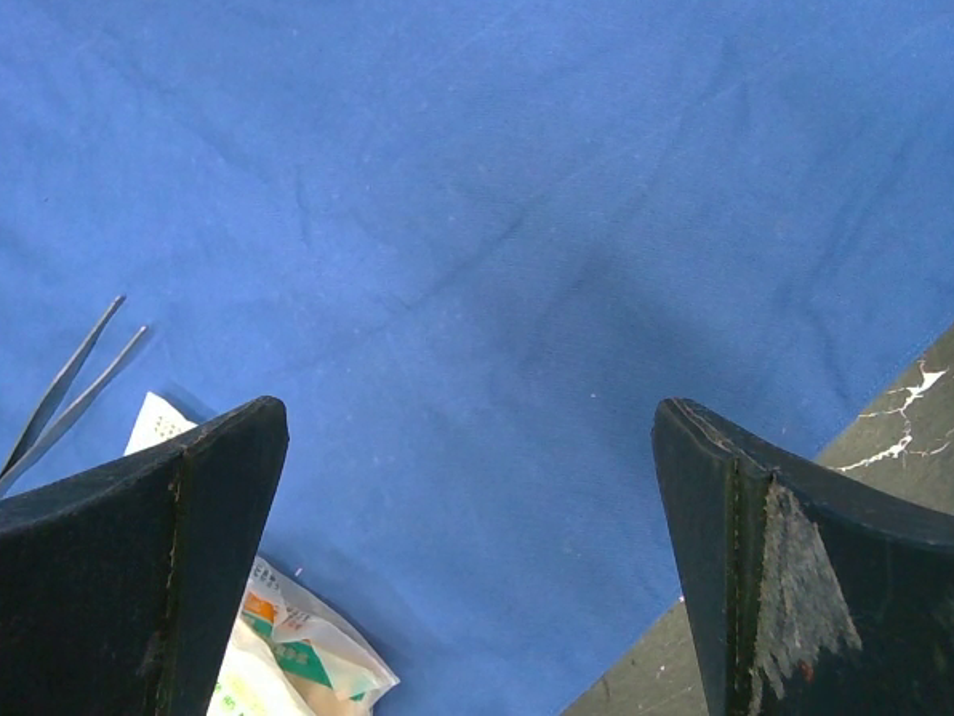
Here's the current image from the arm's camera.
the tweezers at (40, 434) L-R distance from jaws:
21.0cm left
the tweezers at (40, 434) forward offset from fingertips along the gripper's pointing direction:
7.5cm
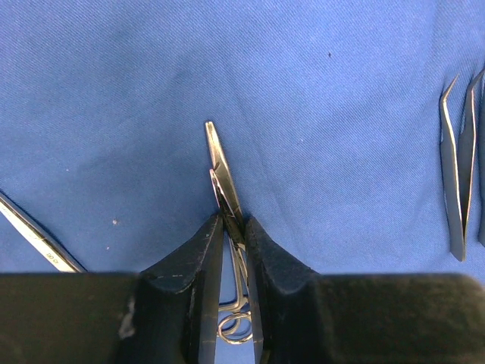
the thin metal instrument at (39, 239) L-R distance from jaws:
8.7cm left
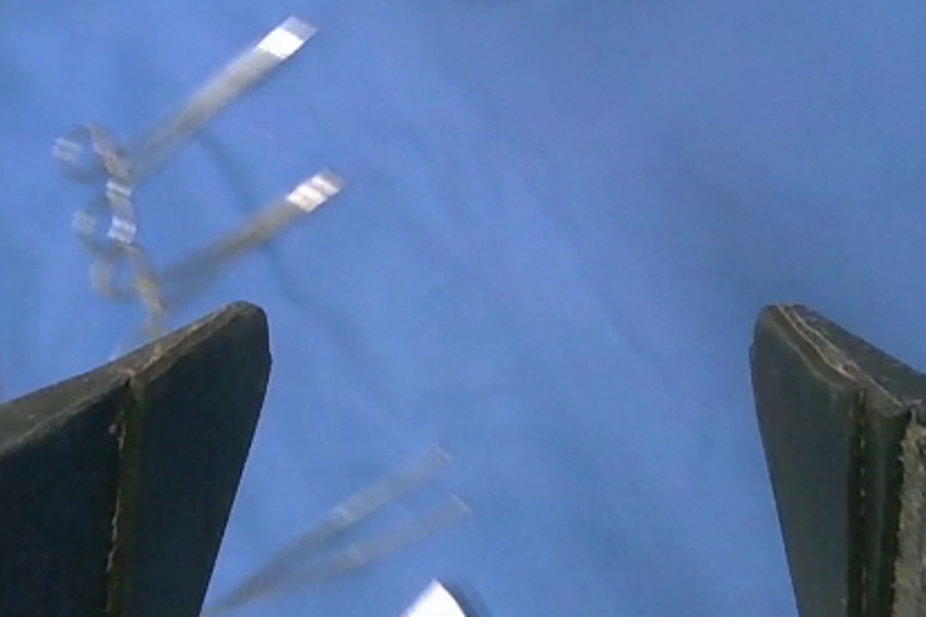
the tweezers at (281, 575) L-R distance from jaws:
9.9cm left
